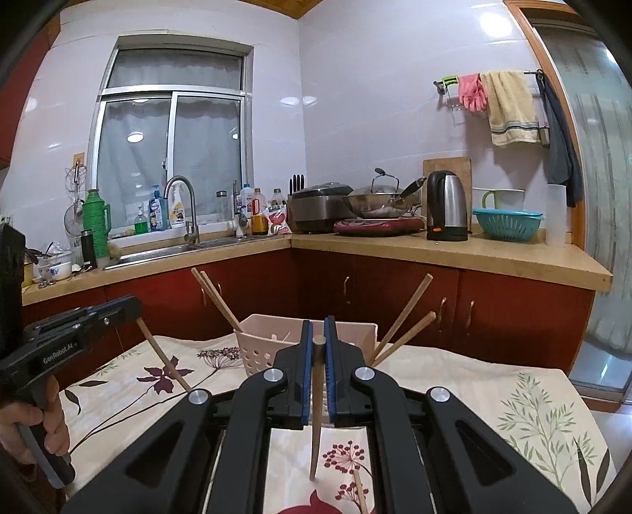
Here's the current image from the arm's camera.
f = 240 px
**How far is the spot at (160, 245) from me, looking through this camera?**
The depth is 1150 mm.

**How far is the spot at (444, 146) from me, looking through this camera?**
The depth is 953 mm.

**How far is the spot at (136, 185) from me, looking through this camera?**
The depth is 1172 mm.

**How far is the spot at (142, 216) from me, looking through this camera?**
The depth is 1084 mm.

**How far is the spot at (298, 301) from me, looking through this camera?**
The depth is 1113 mm.

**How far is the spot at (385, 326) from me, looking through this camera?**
The depth is 736 mm.

